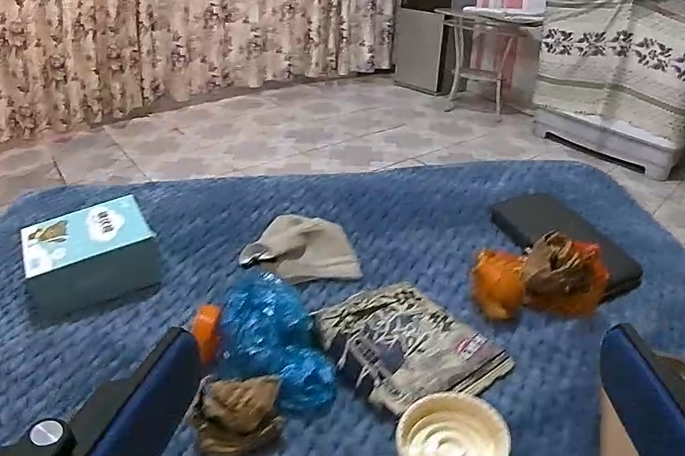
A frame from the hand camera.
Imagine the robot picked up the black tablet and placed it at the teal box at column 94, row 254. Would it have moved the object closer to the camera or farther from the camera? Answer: closer
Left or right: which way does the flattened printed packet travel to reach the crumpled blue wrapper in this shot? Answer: left
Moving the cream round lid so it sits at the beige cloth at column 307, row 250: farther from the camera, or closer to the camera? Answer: farther
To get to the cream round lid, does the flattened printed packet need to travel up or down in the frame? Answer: down
